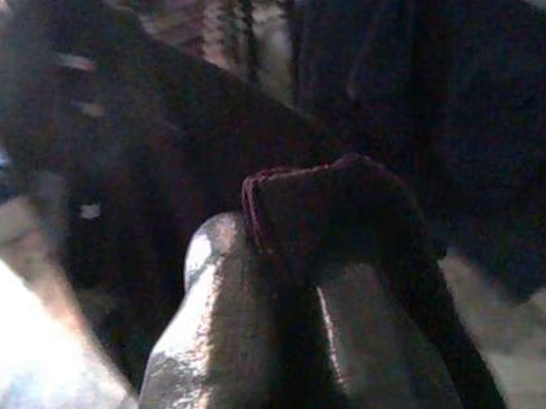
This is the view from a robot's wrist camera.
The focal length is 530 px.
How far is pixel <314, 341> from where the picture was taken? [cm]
Looks like 6.6 centimetres.
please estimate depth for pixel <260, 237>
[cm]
Roughly 7.5 centimetres.
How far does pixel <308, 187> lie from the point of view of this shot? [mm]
It's roughly 80 millimetres from the lens.
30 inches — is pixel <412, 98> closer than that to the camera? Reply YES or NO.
YES.
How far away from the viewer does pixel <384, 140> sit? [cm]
It's roughly 44.2 centimetres from the lens.
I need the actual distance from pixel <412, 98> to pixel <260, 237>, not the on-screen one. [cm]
Somewhere around 37.8 centimetres.
